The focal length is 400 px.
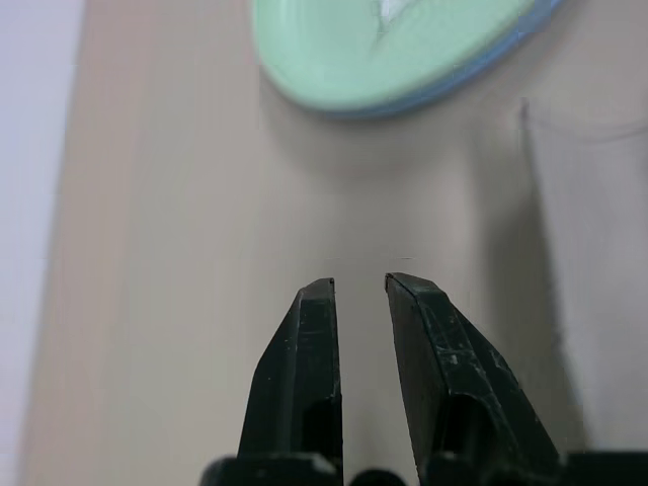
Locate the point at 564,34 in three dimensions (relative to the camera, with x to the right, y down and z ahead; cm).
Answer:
(9.2, -8.1, 15.1)

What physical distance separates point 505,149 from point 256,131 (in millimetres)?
158

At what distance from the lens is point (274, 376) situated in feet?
0.218

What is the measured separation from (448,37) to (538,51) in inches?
1.52

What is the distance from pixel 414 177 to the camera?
0.182 metres

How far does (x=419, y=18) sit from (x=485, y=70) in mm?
54

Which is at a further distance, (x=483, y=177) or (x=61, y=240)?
(x=61, y=240)

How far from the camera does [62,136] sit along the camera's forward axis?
49.8 cm

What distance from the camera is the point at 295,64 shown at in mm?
240

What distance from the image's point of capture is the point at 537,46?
15.6 cm

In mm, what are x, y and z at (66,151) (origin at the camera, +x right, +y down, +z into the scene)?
(-316, -114, 481)

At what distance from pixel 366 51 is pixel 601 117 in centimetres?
12.0

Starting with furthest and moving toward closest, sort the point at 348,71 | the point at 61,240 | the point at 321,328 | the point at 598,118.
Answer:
1. the point at 61,240
2. the point at 348,71
3. the point at 598,118
4. the point at 321,328

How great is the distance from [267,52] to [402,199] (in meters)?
0.143

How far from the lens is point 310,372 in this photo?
0.065 m

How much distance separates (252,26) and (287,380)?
26.8cm

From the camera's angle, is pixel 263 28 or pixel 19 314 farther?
pixel 19 314

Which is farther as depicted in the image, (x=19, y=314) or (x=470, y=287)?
(x=19, y=314)

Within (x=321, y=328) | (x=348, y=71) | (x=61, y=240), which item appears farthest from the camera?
(x=61, y=240)

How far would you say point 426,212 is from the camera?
17.8 centimetres

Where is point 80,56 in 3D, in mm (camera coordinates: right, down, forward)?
(-300, -231, 481)

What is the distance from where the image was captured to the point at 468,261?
164 millimetres

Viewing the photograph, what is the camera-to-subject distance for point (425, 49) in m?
0.183
